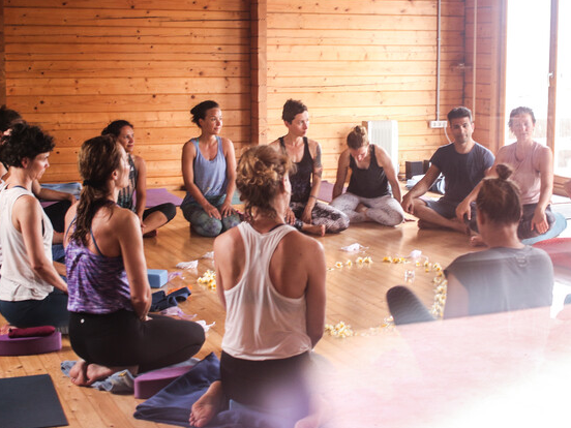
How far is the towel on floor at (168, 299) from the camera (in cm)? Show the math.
Endpoints: (151, 300), (191, 294)
Physical size ≈ 17.1 cm
Size in the image = √((191 - 151)² + (300 - 294)²) = 40 px
Focal length ≈ 810 px
Distance = focal length · physical size / size in the image = 810 · 17.1 / 40 = 346.3 cm
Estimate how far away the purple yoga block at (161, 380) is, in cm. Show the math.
Endpoints: (133, 392), (192, 364)
Physical size ≈ 20.6 cm
Size in the image = √((192 - 133)² + (392 - 364)²) = 65 px
Distance = focal length · physical size / size in the image = 810 · 20.6 / 65 = 256.7 cm
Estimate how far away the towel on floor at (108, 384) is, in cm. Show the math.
Endpoints: (61, 371), (134, 384)
Physical size ≈ 23.5 cm
Size in the image = √((134 - 61)² + (384 - 371)²) = 74 px
Distance = focal length · physical size / size in the image = 810 · 23.5 / 74 = 257.2 cm
